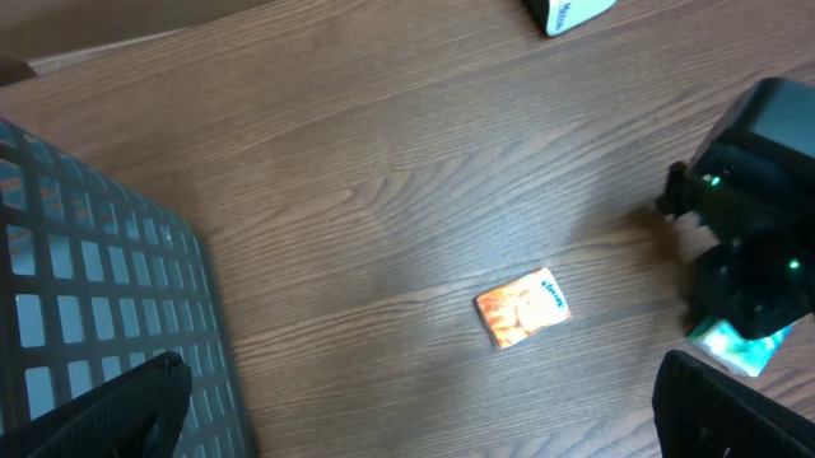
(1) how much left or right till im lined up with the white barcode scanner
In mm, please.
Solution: Right 164mm.
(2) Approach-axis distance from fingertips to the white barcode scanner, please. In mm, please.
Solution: 409mm.
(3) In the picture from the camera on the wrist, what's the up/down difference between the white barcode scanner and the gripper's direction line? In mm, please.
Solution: Up 82mm.
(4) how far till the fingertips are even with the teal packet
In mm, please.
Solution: 191mm.
